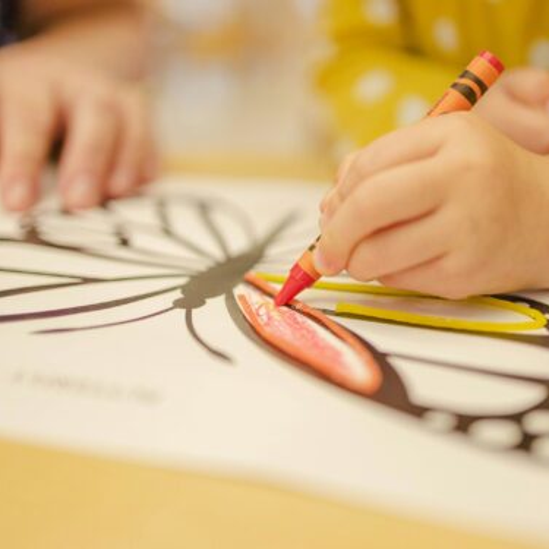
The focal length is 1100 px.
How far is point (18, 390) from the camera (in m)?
0.251
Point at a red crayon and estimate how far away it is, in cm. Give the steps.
Position in the image: (447, 104)
Endpoints: (277, 303), (497, 57)
Apparent size = sqrt((497 - 277)**2 + (303 - 57)**2) = 330 px
Actual size ~ 8.6 cm
Distance = focal length * actual size / apparent size = 1100 * 8.6 / 330 = 28.7 cm
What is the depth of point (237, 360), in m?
0.260
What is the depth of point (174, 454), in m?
0.231
